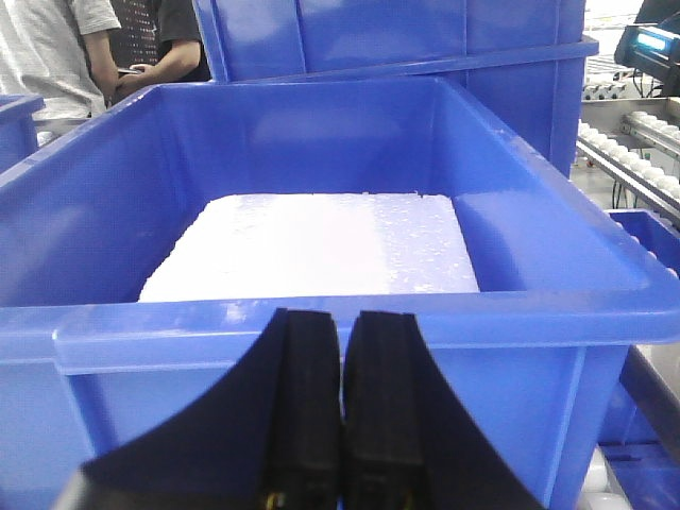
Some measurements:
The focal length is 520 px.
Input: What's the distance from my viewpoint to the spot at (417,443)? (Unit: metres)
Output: Roughly 0.082 metres.
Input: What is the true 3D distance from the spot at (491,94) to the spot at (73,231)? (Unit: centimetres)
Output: Roughly 48.4 centimetres.
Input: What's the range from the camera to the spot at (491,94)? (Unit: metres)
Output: Roughly 0.637 metres.
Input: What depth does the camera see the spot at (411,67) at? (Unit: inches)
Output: Roughly 24.5 inches.
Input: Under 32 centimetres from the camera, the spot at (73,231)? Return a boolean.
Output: False
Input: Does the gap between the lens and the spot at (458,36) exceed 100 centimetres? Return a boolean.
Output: False
